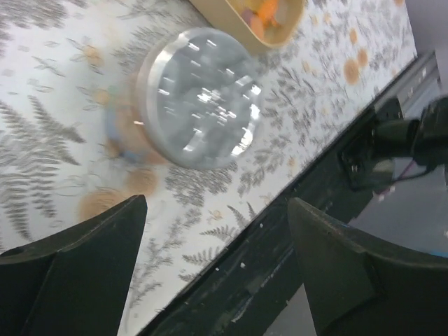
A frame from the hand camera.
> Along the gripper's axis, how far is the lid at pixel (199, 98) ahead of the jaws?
6.2 cm
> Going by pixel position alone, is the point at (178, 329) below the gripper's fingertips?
yes
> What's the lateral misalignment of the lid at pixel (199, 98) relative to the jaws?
left 1.1 cm
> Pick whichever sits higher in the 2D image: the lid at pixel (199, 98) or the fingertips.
the lid at pixel (199, 98)
